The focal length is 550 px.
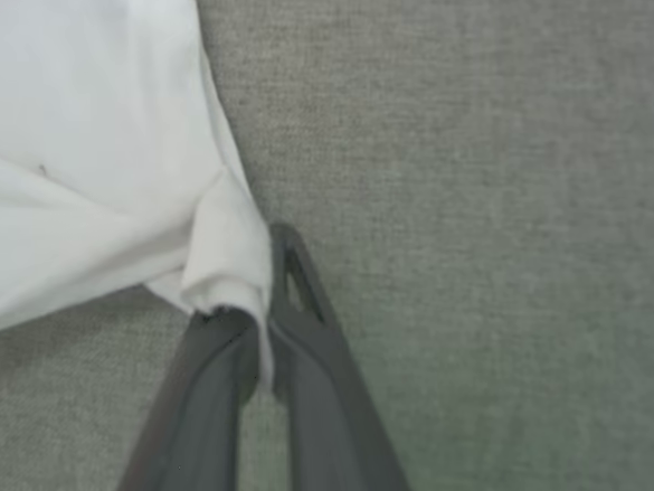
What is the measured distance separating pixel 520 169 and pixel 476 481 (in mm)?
73

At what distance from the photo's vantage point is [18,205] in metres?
0.132

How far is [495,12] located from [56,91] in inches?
4.75

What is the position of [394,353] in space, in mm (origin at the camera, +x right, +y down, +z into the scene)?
(15, 25, 130)

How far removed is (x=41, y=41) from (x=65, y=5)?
13mm

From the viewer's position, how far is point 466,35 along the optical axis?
0.146m

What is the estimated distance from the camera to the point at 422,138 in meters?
0.141

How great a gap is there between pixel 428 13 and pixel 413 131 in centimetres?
3.4

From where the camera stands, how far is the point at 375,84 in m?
0.144

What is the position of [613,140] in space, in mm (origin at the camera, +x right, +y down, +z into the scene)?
(70, -26, 141)

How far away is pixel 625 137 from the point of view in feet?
0.464

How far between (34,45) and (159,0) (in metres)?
0.038

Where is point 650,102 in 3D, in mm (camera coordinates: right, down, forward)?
(80, -36, 143)

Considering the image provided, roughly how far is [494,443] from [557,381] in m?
0.020

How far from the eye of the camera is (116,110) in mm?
138

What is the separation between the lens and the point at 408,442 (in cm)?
12.9

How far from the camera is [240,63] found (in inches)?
5.69

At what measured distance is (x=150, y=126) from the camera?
133 mm
